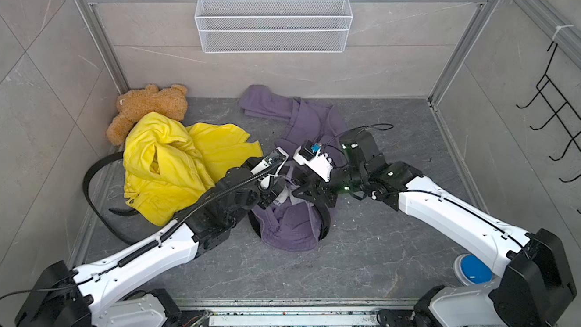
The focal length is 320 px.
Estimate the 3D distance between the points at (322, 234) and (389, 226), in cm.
23.3
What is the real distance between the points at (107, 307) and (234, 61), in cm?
85.2
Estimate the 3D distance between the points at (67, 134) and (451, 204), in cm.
95.4
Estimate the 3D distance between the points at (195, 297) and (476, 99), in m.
1.029
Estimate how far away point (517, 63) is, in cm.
86.5
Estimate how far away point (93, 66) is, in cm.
103.3
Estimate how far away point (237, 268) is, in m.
0.842
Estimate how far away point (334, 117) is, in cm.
114.9
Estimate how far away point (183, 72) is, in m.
1.172
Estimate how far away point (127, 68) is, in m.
1.159
